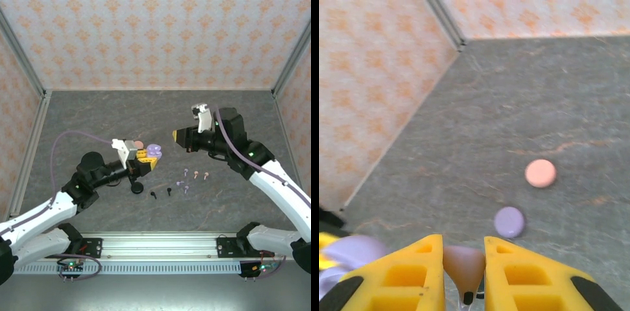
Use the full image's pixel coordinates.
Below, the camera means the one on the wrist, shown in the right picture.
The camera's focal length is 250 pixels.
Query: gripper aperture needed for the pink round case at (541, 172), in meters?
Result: about 0.049 m
